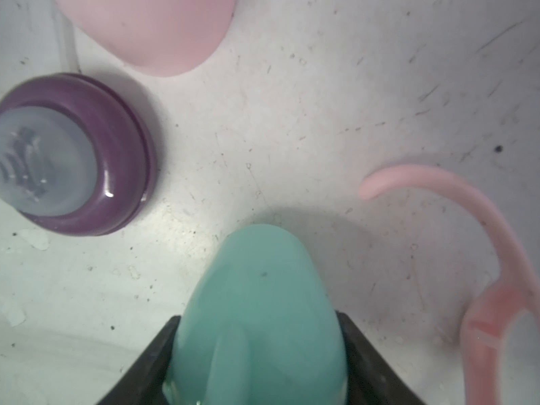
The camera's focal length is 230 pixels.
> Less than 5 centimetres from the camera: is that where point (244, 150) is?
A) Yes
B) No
B
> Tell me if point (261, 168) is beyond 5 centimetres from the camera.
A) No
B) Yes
B
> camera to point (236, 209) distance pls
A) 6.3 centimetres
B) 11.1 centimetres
B
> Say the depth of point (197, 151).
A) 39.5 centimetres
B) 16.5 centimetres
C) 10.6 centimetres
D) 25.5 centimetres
C
